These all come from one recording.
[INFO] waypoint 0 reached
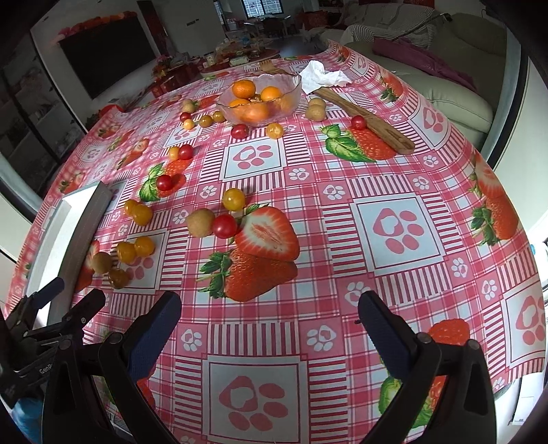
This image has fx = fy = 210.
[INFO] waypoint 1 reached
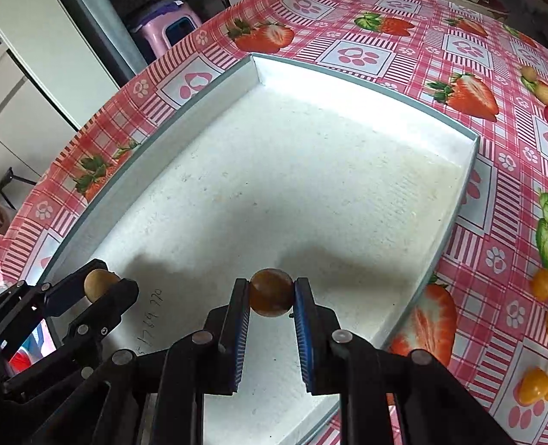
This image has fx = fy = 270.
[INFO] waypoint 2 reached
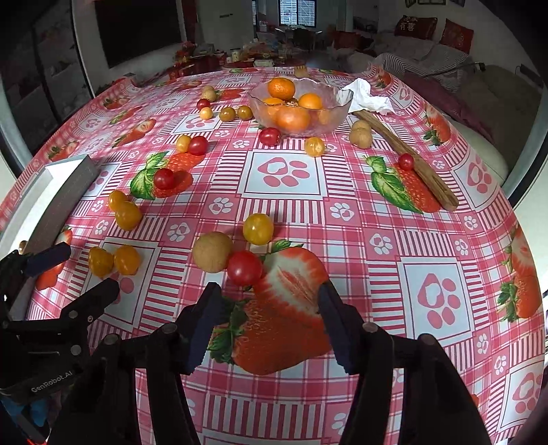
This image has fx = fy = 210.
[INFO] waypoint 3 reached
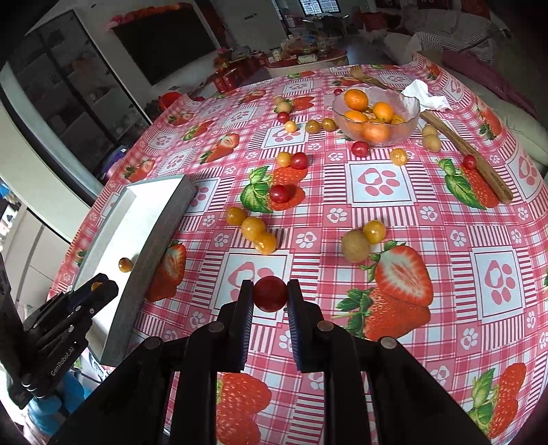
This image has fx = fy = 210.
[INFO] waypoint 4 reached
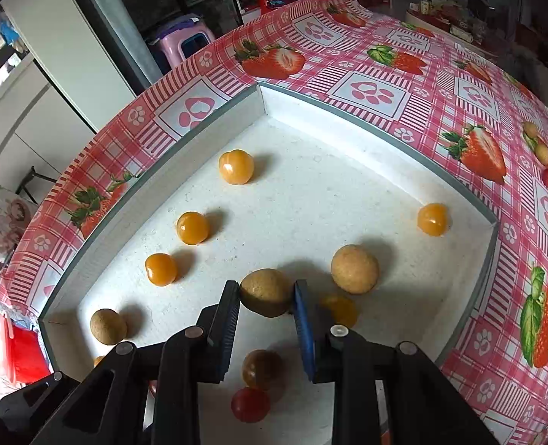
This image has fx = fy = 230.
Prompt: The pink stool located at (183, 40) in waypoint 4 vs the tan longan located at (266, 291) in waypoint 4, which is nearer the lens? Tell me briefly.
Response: The tan longan.

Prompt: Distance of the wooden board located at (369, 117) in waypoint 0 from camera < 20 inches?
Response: yes

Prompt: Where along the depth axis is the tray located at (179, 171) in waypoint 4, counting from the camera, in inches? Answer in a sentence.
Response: It's roughly 6.7 inches from the lens.

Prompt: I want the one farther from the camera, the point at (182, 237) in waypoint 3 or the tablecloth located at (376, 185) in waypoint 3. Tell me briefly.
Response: Looks like the point at (182, 237) in waypoint 3.

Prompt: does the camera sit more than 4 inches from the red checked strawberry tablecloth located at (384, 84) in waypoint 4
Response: yes

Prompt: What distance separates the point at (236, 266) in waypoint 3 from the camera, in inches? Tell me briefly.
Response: 8.4 inches from the camera.

